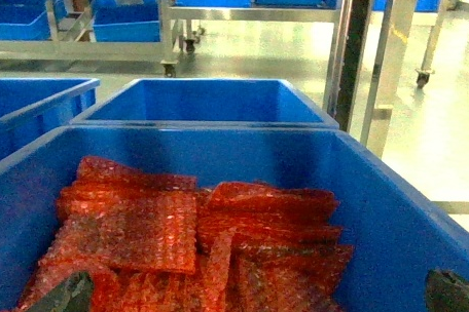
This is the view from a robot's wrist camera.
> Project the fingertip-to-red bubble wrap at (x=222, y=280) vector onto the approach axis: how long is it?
Estimated 173 millimetres.
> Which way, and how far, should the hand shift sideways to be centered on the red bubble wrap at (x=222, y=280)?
That's 9 millimetres to the left.
